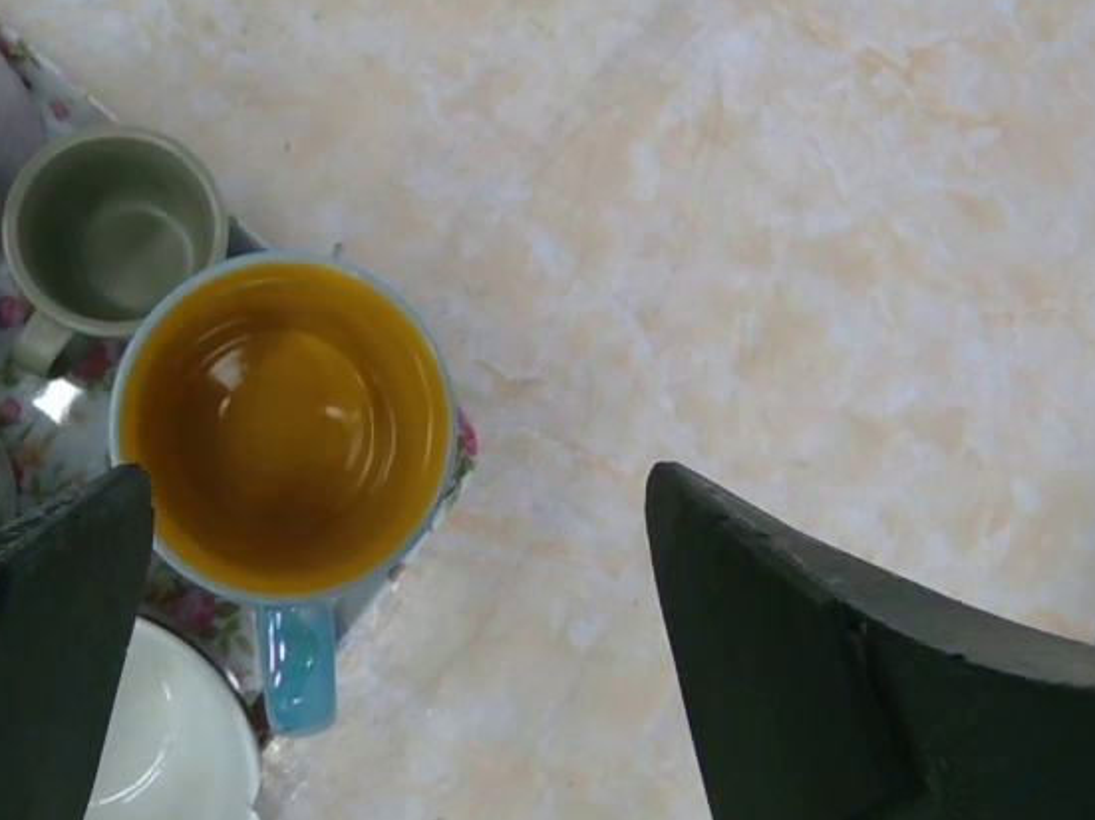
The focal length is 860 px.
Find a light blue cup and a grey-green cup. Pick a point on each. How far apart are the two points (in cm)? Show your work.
Light blue cup: pixel (295, 616), depth: about 21.1 cm
Grey-green cup: pixel (114, 229), depth: about 30.1 cm
Gap across the image: about 13.4 cm
Depth gap = 30.1 - 21.1 = 9.0 cm
Total distance = sqrt(gap across the image^2 + depth gap^2) = sqrt(13.4^2 + 9.0^2) = 16.1 cm
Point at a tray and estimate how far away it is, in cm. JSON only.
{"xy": [44, 410], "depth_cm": 30.4}
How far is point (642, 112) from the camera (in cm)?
36.3
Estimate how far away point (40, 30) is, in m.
0.318
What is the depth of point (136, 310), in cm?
29.9
